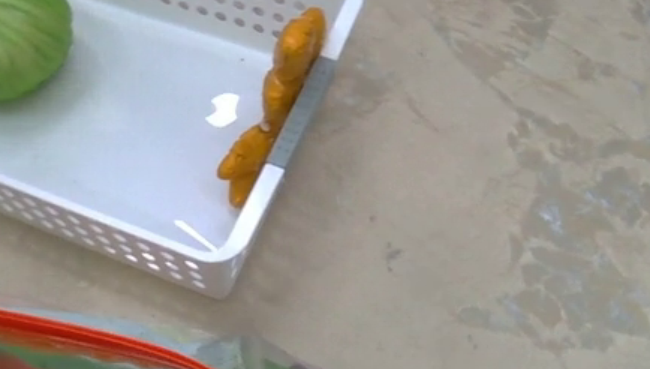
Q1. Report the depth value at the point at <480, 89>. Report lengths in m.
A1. approx. 0.491m

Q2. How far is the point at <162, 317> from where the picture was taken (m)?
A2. approx. 0.386m

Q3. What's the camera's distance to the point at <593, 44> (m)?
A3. approx. 0.521m

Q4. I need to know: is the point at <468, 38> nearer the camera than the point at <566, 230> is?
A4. no

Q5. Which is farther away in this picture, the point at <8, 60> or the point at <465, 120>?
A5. the point at <465, 120>

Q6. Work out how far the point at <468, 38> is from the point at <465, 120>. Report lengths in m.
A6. approx. 0.077m

